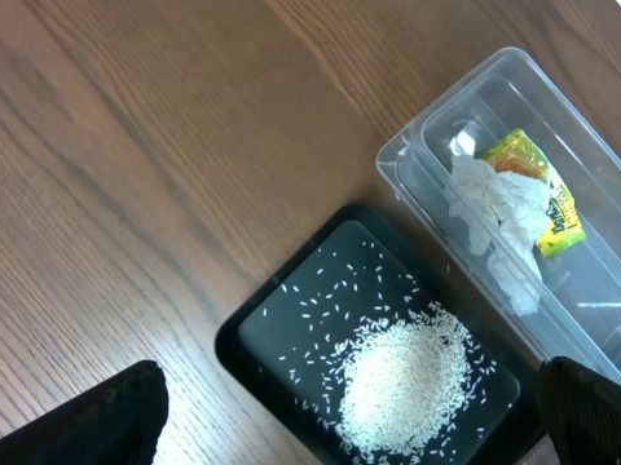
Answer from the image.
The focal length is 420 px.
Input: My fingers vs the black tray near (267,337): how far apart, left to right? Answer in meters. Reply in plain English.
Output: The lateral move that lines the hand up with the black tray near (267,337) is 0.076m left.
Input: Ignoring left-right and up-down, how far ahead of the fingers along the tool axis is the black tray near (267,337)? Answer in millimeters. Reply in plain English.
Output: The axial distance from the jaws to the black tray near (267,337) is 238mm.
